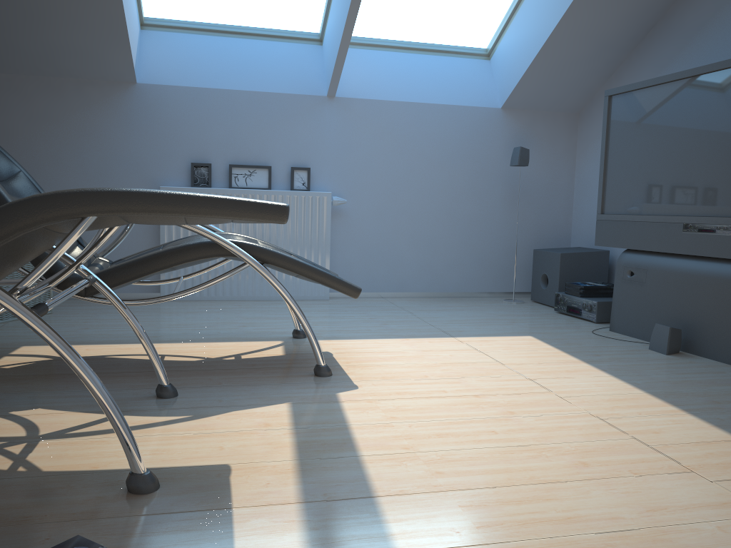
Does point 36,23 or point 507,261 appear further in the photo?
point 507,261

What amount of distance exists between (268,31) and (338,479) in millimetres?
4016

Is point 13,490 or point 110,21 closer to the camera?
point 13,490

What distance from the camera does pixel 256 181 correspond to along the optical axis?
457 cm

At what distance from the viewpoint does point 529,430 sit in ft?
6.56

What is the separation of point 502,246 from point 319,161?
162 cm

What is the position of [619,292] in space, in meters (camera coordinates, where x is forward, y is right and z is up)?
(3.70, 1.49, -0.11)

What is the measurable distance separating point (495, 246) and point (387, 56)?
173cm

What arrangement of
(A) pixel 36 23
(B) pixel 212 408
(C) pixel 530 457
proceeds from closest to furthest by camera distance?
(C) pixel 530 457 → (B) pixel 212 408 → (A) pixel 36 23

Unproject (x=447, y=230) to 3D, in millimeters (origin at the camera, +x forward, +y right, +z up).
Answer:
(4990, 644, 346)

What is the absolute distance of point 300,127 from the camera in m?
4.65

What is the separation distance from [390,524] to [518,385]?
1.27 metres

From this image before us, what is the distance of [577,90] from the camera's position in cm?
485

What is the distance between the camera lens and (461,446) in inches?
72.8

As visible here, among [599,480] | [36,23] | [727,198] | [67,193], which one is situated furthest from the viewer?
[36,23]

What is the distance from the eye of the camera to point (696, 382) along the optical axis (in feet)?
8.66

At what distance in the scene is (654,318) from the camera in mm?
3440

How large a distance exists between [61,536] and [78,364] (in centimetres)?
37

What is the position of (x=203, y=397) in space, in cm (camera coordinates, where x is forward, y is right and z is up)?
(225, -58, -44)

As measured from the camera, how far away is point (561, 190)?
5180 millimetres

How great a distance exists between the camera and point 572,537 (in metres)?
1.34

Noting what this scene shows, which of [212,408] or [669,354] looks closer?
[212,408]

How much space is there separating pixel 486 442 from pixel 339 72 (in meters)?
3.23
